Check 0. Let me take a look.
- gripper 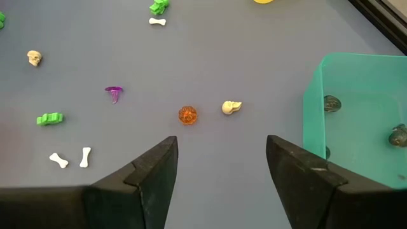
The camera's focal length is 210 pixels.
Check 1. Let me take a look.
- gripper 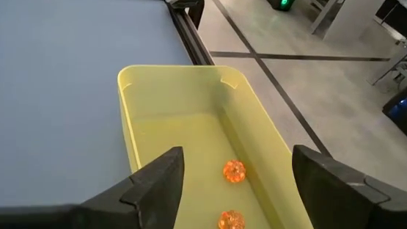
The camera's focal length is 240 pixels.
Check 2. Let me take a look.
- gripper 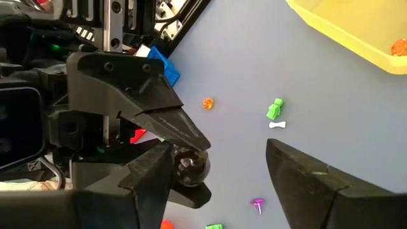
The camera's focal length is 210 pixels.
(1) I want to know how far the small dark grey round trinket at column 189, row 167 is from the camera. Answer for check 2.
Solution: 9.5 cm
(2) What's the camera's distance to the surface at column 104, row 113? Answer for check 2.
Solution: 11.1 cm
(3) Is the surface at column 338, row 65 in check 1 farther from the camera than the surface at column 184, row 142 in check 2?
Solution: Yes
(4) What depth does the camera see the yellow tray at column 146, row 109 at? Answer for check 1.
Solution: 25.4 cm
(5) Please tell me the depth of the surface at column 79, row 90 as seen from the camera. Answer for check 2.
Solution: 10.6 cm
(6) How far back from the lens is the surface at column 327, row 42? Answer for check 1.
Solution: 284.0 cm
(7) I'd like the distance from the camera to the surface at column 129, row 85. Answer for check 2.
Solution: 12.4 cm
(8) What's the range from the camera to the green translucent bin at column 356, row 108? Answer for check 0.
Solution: 24.8 cm
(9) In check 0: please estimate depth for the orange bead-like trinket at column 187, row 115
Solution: 25.8 cm
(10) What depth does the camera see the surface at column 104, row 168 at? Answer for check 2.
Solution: 11.9 cm
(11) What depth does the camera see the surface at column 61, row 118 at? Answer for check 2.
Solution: 12.0 cm
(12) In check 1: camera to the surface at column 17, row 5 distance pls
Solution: 32.1 cm
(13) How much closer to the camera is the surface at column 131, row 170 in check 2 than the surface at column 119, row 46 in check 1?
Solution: 25.9 cm
